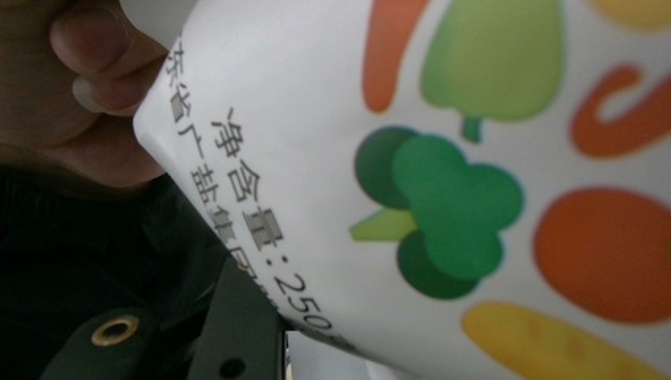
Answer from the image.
Camera distance of the packet at pixel 443,181? Roughly is fine. Reply in plain English. From the viewpoint of this photo, the packet at pixel 443,181 is 5 centimeters away.
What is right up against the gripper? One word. Packet
Does the gap between the lens and point 108,48 exceed 7 centimeters? yes
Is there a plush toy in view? No, there is no plush toy in view.
Along the viewing direction, how far away is point 510,29? Roughly is fine. Reply in plain English. The z-distance from the camera to point 510,29 is 4 centimeters.
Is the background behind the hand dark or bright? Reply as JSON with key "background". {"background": "dark"}
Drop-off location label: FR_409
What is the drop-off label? The drop-off label is FR_409.
